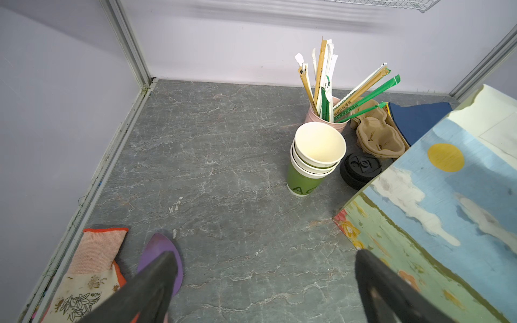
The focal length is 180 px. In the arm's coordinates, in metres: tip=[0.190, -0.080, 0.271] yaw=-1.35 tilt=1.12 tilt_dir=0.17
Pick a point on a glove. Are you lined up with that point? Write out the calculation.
Glove: at (92, 266)
Spot straight below the gripper: (244, 294)
Gap right in the image ~ -0.248 m
Gap up in the image ~ 0.036 m
Image right, in the arm's axes = (cos(yaw), sin(yaw)) = (cos(-1.35), sin(-1.35)) = (0.219, -0.976)
Image up, in the arm's axes = (-sin(yaw), cos(yaw)) = (0.976, 0.219)
Move = gap right * image right + gap up * image up = -0.248 * (0.219, -0.976) + 0.036 * (0.976, 0.219) = (-0.019, 0.250) m
Goal = tip + move = (0.190, -0.080) + (-0.019, 0.250) = (0.171, 0.170) m
Distance to move = sqrt((-0.019)**2 + 0.250**2) = 0.251 m
Lined up (within 0.02 m)? 0.251 >= 0.02, so no
